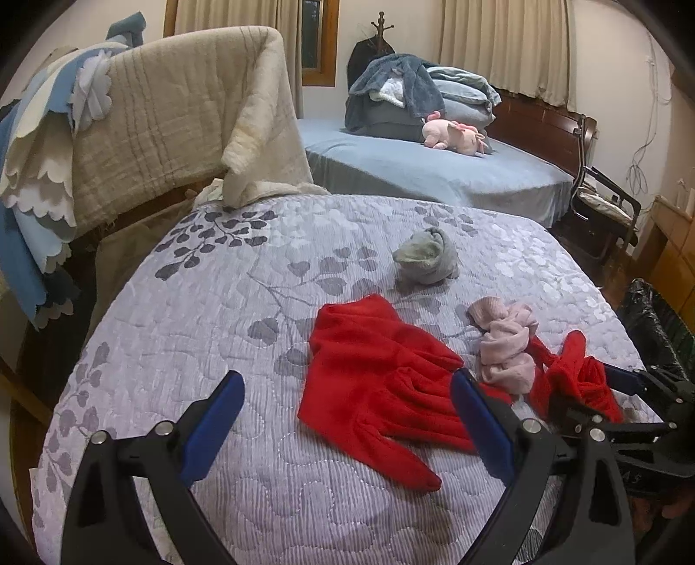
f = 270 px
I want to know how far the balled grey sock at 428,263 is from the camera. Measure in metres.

0.198

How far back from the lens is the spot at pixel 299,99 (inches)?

75.6

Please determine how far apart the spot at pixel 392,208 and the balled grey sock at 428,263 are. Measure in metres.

0.156

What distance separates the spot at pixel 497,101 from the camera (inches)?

39.1

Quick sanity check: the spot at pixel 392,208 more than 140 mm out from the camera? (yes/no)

Yes

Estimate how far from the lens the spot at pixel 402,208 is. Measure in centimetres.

33.2

